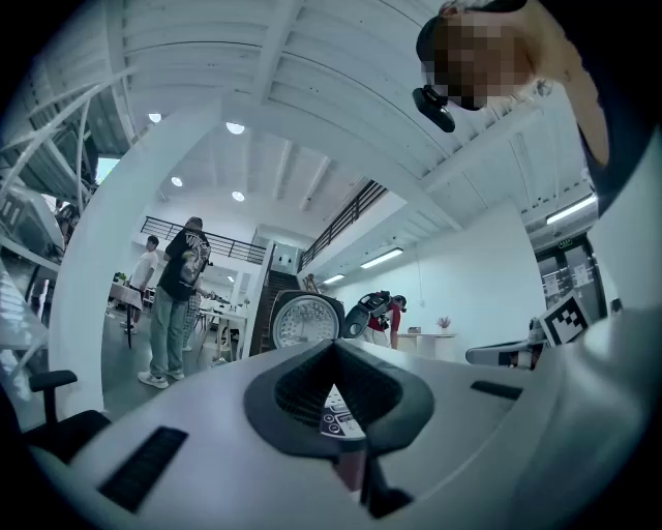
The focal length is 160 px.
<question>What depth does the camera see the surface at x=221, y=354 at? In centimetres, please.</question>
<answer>The camera is 182.3 cm from the surface at x=221, y=354.</answer>
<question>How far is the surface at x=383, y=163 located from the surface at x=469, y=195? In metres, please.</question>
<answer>1.461 m</answer>
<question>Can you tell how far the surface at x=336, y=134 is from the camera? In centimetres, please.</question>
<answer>Close to 125.3 cm.</answer>
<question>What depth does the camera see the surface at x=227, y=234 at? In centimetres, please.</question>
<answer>I'd estimate 516.3 cm.</answer>
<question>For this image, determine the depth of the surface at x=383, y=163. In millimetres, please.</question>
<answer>Estimated at 1474 mm.</answer>
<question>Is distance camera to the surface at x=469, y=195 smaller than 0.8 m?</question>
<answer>No</answer>
